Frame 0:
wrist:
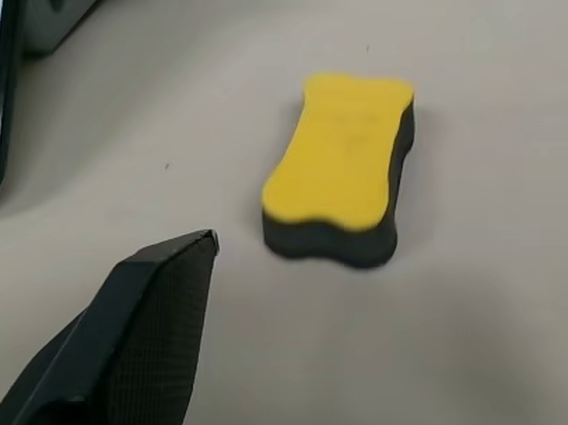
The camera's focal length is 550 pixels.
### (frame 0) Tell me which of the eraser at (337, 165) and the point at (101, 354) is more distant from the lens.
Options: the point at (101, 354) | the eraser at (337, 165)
the eraser at (337, 165)

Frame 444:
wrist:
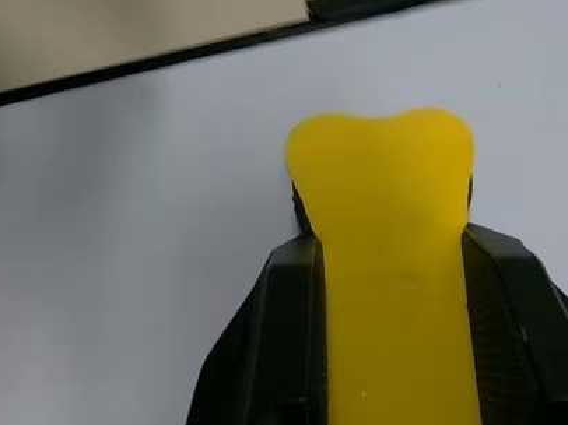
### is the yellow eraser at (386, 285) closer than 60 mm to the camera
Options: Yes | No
No

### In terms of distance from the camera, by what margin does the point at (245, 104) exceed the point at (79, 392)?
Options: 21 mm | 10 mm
21 mm

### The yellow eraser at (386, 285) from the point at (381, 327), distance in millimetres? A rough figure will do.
7 mm

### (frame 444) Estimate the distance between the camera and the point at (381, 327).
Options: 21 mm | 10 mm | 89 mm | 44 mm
89 mm

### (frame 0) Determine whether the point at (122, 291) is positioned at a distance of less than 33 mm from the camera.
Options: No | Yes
No

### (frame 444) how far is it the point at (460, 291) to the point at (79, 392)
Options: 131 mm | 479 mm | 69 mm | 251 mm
69 mm

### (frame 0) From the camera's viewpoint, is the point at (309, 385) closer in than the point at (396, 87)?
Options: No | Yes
Yes

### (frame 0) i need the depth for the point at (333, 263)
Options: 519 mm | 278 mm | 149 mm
149 mm

